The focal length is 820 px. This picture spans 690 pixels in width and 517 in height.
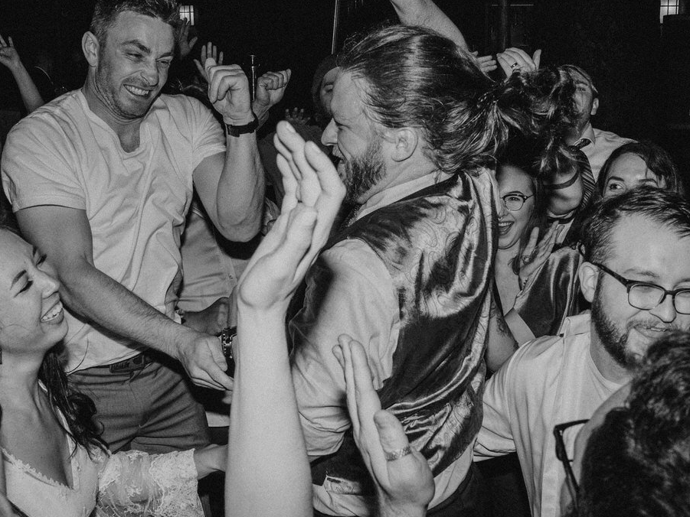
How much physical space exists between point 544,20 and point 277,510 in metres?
9.07

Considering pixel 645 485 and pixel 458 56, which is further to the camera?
pixel 458 56

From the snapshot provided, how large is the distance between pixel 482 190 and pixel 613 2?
294 inches

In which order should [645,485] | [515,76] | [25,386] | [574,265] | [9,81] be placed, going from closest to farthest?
[645,485] → [25,386] → [515,76] → [574,265] → [9,81]

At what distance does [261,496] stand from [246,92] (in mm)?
2065

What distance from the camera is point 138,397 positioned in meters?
3.00

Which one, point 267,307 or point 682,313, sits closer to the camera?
point 267,307

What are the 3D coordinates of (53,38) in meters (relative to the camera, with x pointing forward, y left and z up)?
(13.72, 4.88, 3.67)

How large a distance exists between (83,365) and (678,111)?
868 centimetres

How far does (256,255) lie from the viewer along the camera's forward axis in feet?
3.71

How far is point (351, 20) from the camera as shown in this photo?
14.7 ft

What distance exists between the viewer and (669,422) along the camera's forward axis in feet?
3.37

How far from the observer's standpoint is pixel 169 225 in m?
3.14

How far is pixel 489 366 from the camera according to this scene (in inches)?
116

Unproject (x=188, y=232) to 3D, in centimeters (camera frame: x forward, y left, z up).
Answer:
(374, 71, 12)

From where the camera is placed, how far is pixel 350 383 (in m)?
1.34

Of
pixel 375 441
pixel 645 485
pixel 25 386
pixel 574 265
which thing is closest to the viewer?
pixel 645 485

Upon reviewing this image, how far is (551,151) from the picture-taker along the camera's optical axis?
10.5 feet

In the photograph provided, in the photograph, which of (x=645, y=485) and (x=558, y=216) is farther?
(x=558, y=216)

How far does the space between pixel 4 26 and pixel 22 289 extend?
40.9 ft

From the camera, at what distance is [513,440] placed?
2324mm

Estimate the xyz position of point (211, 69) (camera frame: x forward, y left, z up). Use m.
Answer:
(3.02, 0.49, 0.69)

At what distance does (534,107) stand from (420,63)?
480 mm
